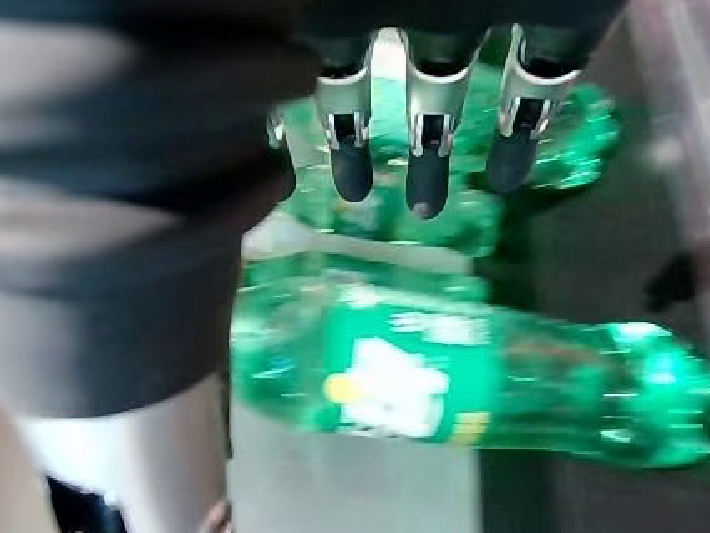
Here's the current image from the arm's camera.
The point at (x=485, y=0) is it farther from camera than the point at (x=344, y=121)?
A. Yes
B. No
B.

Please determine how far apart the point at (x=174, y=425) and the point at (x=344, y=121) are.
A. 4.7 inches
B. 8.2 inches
A.

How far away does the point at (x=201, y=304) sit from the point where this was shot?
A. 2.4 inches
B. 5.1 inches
A.

